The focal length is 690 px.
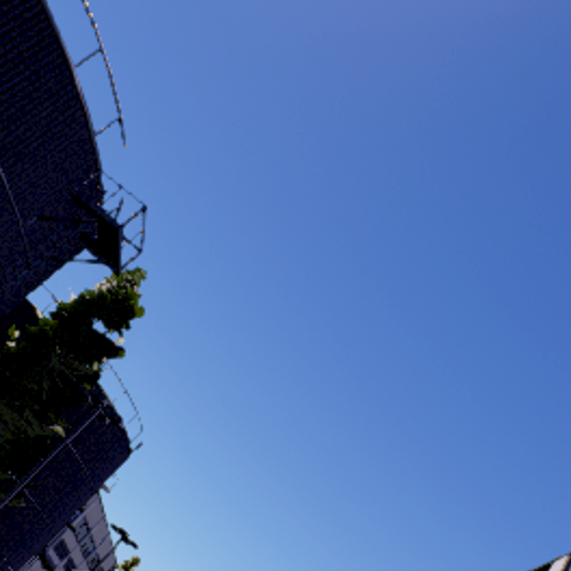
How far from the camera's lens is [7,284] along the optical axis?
19.7 m

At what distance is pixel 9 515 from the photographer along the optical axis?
1233 inches

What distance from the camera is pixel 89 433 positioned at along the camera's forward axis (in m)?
34.3

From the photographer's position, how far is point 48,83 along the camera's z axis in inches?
683

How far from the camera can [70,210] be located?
20.1 metres
